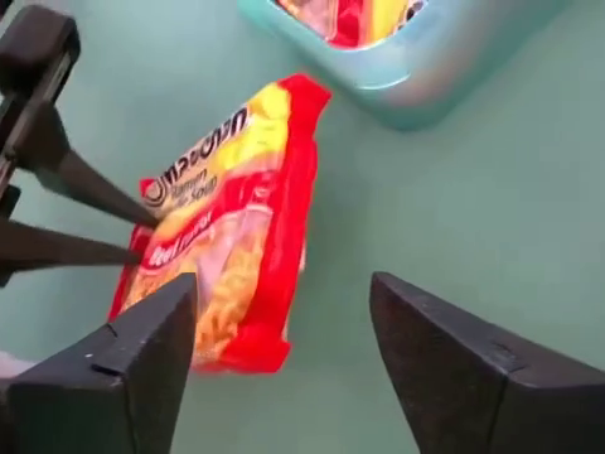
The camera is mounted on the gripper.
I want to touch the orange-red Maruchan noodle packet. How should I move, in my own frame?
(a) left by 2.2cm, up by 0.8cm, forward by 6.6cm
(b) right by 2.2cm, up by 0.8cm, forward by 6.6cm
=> a
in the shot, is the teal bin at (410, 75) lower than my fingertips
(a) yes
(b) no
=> b
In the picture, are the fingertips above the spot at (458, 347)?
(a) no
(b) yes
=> b
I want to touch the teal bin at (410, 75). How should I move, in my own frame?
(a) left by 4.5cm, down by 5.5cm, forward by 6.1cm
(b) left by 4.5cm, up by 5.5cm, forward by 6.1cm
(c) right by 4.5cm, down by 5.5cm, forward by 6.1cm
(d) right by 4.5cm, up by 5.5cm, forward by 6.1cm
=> d
